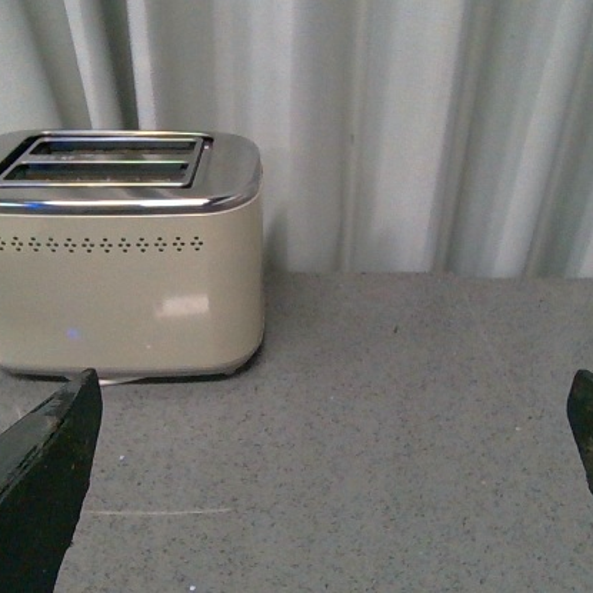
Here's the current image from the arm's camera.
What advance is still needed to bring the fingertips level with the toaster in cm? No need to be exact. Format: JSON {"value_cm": 29}
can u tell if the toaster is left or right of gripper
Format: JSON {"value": "left"}
